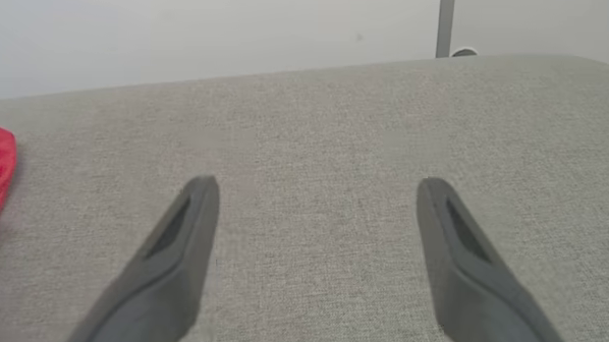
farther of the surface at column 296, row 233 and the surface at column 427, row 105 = the surface at column 427, row 105
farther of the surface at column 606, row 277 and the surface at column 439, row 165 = the surface at column 439, row 165
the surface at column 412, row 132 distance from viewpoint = 34.8 centimeters
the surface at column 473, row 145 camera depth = 33.4 centimeters
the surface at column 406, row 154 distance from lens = 32.9 centimeters
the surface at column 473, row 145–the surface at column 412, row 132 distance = 4.0 centimeters
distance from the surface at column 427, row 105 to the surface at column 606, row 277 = 17.2 centimeters
